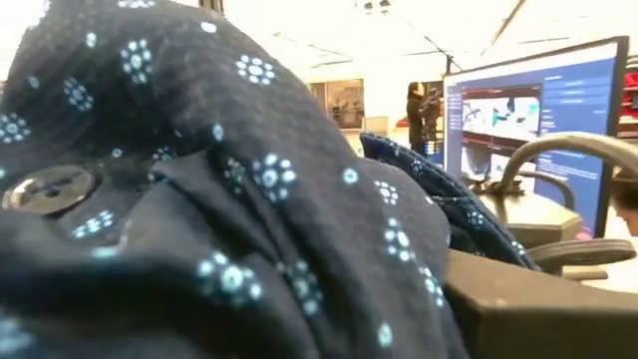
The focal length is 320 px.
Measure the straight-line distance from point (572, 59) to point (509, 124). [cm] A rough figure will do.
24 cm.

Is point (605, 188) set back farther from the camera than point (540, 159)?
No.

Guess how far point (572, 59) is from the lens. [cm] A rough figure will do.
67 cm.

